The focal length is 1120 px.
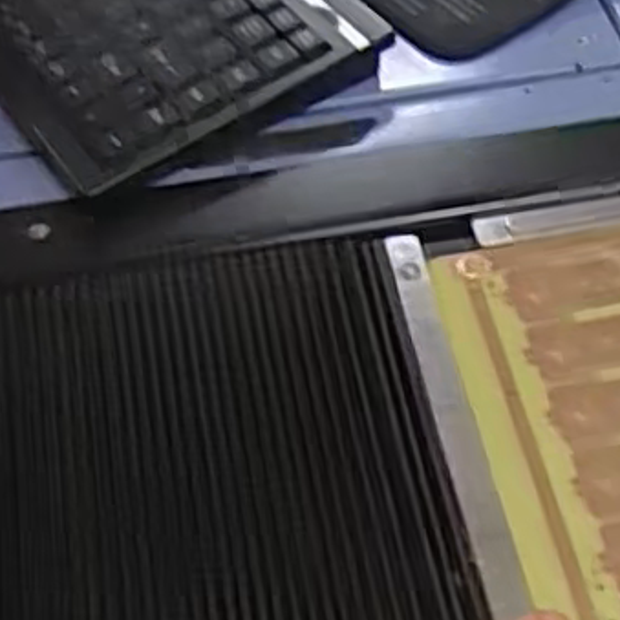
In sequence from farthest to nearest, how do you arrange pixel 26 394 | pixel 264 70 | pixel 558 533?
pixel 264 70 → pixel 26 394 → pixel 558 533

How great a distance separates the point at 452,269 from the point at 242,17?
0.14m

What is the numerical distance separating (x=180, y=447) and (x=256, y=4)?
0.652 ft

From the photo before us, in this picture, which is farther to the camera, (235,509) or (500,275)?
(500,275)

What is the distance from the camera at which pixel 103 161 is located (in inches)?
16.98

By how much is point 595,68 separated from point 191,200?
0.18 meters

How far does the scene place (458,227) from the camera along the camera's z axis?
1.418 feet

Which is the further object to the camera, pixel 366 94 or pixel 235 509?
pixel 366 94

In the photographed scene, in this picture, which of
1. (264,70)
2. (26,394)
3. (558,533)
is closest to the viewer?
(558,533)

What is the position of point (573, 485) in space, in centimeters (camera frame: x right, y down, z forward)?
(8.5, 5.6, 36.3)

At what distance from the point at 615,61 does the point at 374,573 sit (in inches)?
10.09

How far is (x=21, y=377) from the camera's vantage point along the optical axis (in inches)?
15.84

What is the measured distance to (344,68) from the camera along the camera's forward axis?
46.7 centimetres

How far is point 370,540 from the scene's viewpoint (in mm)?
359

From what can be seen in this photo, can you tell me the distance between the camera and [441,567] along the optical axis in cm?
35.0

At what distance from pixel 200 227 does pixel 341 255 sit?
0.06 meters

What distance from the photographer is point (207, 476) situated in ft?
1.25

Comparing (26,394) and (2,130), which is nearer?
(26,394)

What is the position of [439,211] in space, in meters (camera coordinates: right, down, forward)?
(0.051, -0.039, 0.437)

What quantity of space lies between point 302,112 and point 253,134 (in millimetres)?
26

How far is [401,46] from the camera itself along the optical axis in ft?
1.58

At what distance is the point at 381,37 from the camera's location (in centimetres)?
45.8

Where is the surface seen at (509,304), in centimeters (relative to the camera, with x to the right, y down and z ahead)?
(7.2, -0.2, 40.7)
